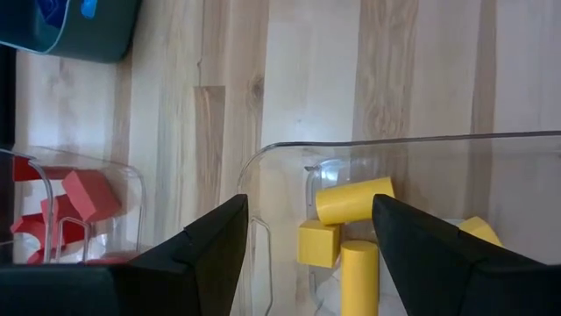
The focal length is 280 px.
Q: Would it be wrong to deny that the yellow block located at (344, 202) is to the left of the red block located at (86, 185), from the camera's perspective?
A: No.
Q: Which direction, left or right as seen by the camera, moves the red block located at (86, 185) horizontally farther from the yellow cylinder located at (359, 251)?
A: Left.
Q: If a waterline drawn on the image rose steadily from its bottom edge, which of the red block located at (86, 185) or the yellow cylinder located at (359, 251) would it reach last?
A: The red block.
Q: In a coordinate system for this image where y increases upward, would the yellow cylinder located at (359, 251) get a higher y value than the yellow block located at (344, 202)?
A: No.
